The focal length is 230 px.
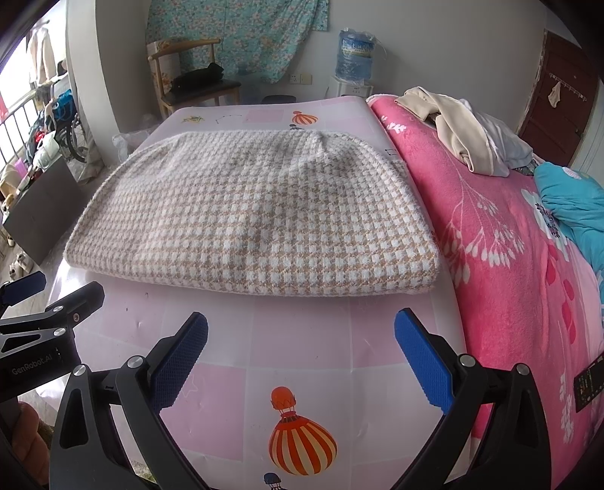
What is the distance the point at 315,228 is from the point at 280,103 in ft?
4.744

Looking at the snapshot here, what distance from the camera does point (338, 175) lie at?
10.86 inches

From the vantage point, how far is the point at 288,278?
0.203m

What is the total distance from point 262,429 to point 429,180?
417mm

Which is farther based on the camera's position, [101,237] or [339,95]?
[339,95]

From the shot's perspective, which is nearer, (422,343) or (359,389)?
(422,343)

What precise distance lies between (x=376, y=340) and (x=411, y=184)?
0.828 ft

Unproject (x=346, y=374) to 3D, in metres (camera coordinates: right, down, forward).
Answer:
(0.044, 0.117, 0.193)

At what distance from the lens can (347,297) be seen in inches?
9.42

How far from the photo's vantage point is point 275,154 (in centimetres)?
29.0

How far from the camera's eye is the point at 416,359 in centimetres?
8.3

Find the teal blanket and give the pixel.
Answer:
(577,210)

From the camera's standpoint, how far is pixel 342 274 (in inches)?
7.83

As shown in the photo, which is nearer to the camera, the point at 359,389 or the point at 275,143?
the point at 359,389

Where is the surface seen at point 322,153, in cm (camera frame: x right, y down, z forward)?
(3.1, -13.0, 29.4)

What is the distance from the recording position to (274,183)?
0.242 meters

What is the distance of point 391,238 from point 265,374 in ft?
0.578

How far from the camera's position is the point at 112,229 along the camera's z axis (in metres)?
0.231
